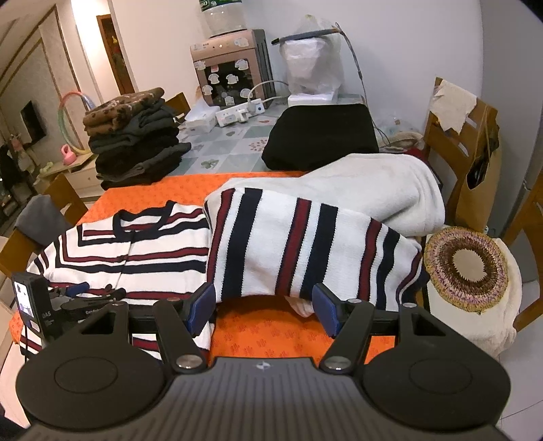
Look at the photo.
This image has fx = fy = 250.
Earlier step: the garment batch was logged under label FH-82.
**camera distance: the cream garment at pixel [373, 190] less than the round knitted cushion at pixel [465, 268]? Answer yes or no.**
Yes.

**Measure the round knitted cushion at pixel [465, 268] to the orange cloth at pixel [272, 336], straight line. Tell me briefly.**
It comes to 28.2 inches.

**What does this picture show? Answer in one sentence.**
A black two-fingered gripper reaches over a table where striped clothing lies on an orange cloth, with more folded fabric and household items behind it.

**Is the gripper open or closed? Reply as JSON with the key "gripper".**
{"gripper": "open"}

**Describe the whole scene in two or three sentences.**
Striped garments in white, navy and dark red are spread on an orange surface in front of a dark gripper. Behind them are a stack of dark folded clothes, a pale bundled fabric, a black item and a water dispenser against a light wall. Wooden chairs stand on the right, one with a round brown and cream textured piece on its seat.

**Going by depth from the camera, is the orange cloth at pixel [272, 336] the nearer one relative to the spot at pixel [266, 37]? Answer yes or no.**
Yes.

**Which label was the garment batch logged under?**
The garment batch was logged under label FH-82.

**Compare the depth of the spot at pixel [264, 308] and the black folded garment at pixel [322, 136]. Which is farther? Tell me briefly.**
The black folded garment at pixel [322, 136].

